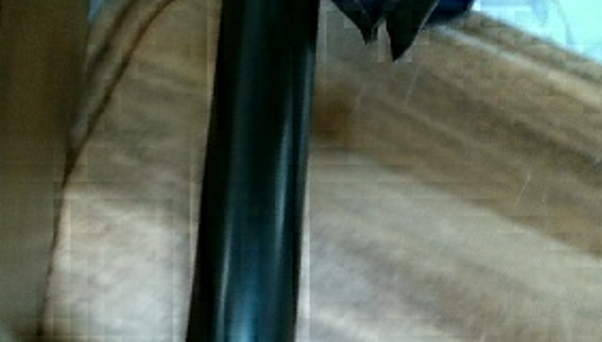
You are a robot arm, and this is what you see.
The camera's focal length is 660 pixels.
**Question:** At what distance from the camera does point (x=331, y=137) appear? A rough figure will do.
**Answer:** 21 cm

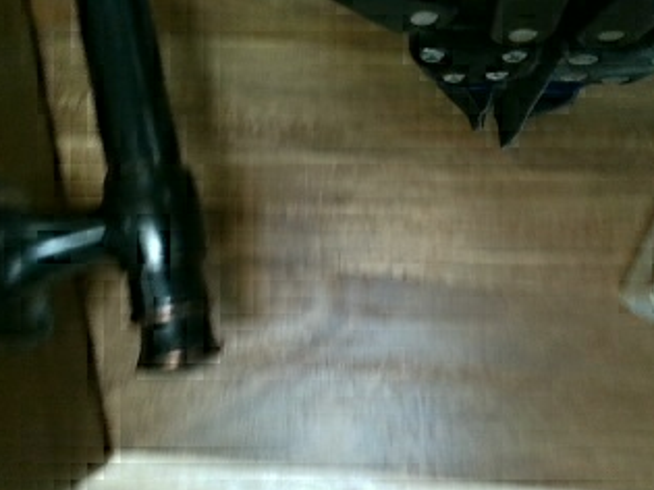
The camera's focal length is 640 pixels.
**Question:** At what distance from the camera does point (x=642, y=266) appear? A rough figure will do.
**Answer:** 24 cm

